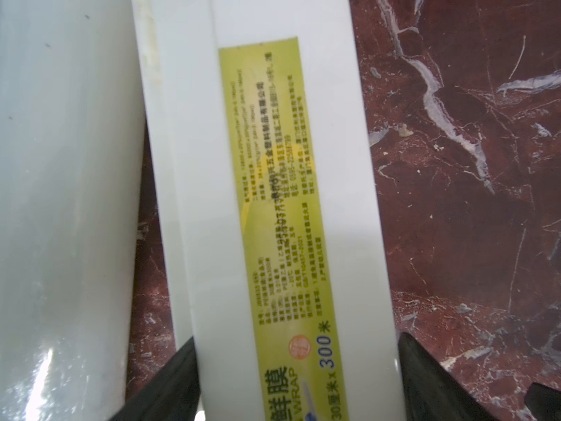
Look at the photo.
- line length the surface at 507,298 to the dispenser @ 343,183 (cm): 18.9
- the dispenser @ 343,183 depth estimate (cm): 7.7
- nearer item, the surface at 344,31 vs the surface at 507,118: surface at 344,31
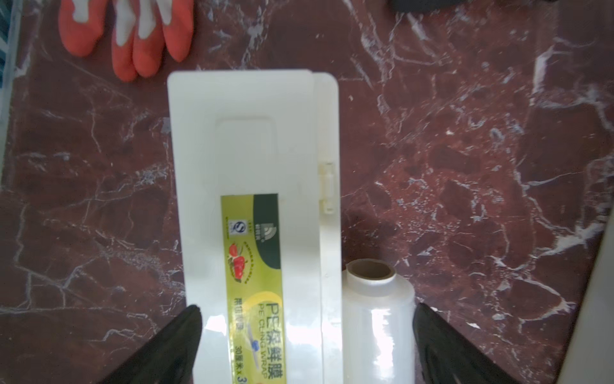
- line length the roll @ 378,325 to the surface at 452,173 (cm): 15.2
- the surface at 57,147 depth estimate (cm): 19.1
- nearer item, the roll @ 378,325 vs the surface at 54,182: roll @ 378,325
